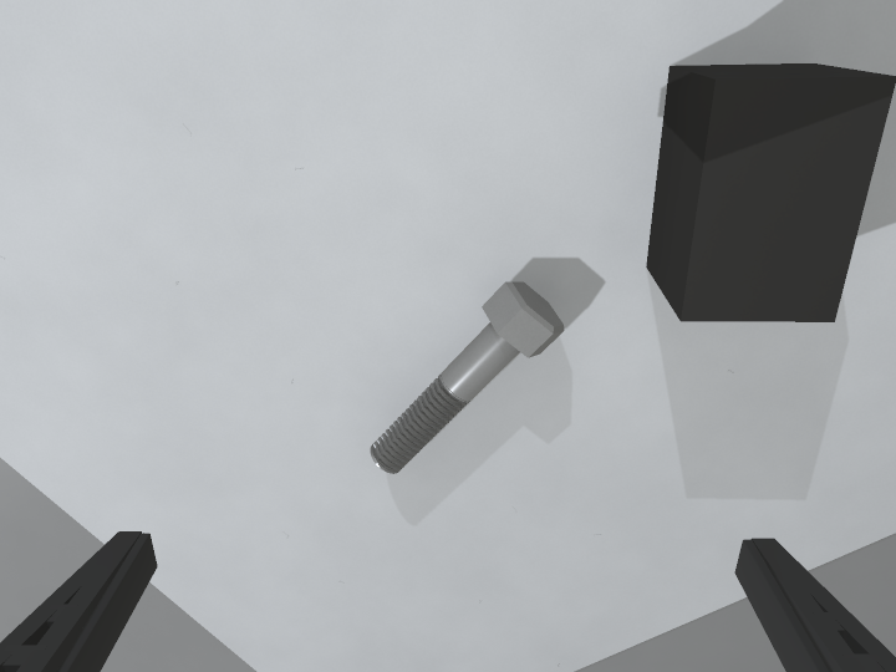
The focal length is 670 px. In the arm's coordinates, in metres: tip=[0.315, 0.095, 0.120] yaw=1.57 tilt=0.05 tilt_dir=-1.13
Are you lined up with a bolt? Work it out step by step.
Bolt: at (471, 371)
Spot straight below the gripper: (465, 277)
Gap right in the picture: about 0.004 m
Gap up in the picture: about -0.029 m
Picture right, in the arm's axes = (cos(yaw), sin(yaw)) = (cos(1.57), sin(1.57)) = (0.001, 1.000)
Picture up, in the arm's axes = (-sin(yaw), cos(yaw)) = (-1.000, 0.001)
Move = gap right * picture right + gap up * picture up = 0.004 * (0.001, 1.000) + (-0.029) * (-1.000, 0.001) = (0.029, 0.004) m
Target = tip + move = (0.315, 0.095) + (0.029, 0.004) = (0.344, 0.099) m
Length of the move = sqrt(0.029^2 + 0.004^2) = 0.029 m
Lined up (within 0.02 m)? 0.029 >= 0.02, so no
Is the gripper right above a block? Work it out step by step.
Block: at (763, 188)
Spot straight below the gripper: (465, 277)
Gap right in the picture: about 0.082 m
Gap up in the picture: about 0.047 m
Picture right, in the arm's axes = (cos(yaw), sin(yaw)) = (cos(1.57), sin(1.57)) = (0.001, 1.000)
Picture up, in the arm's axes = (-sin(yaw), cos(yaw)) = (-1.000, 0.001)
Move = gap right * picture right + gap up * picture up = 0.082 * (0.001, 1.000) + 0.047 * (-1.000, 0.001) = (-0.047, 0.082) m
Target = tip + move = (0.315, 0.095) + (-0.047, 0.082) = (0.268, 0.177) m
Length of the move = sqrt((-0.047)^2 + 0.082^2) = 0.095 m
Lined up (within 0.02 m)? 0.095 >= 0.02, so no
